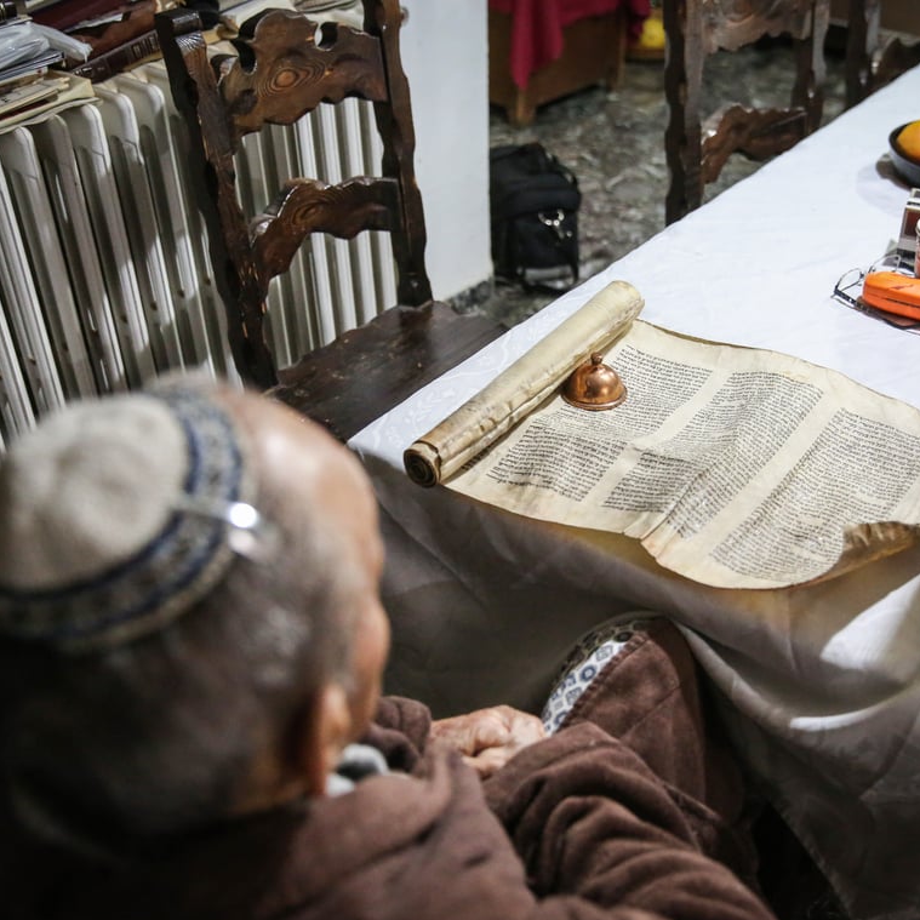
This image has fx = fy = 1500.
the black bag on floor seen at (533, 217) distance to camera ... 295.9 cm
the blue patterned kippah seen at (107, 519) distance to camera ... 84.4 cm
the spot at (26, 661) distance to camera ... 85.2 cm
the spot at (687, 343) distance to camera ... 147.0 cm
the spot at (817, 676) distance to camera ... 117.9 cm
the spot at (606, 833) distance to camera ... 110.8 cm
